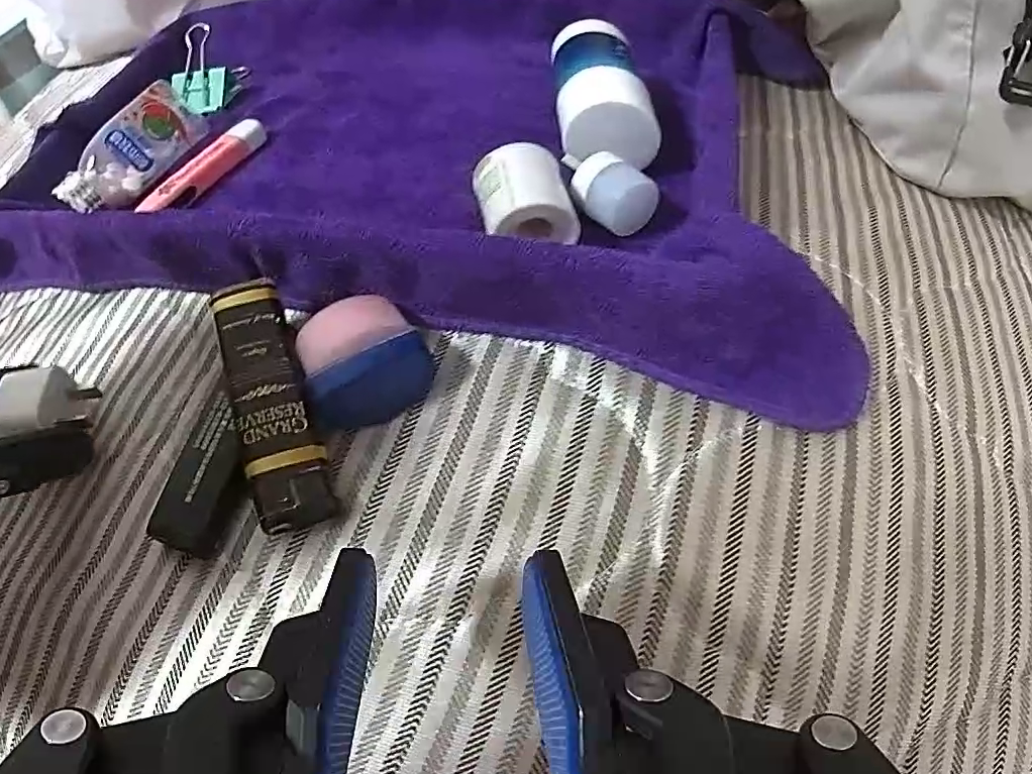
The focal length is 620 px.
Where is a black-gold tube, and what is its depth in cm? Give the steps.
Location: (282, 448)
Endpoints: (234, 417), (303, 396)
Apparent size = √((303 - 234)² + (417 - 396)²) = 72 px
True size ≈ 2.0 cm
Depth = focal length · true size / apparent size = 620 · 2.0 / 72 = 17.2 cm
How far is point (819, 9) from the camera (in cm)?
18.0
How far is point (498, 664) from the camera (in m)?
0.138
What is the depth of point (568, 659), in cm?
8.5
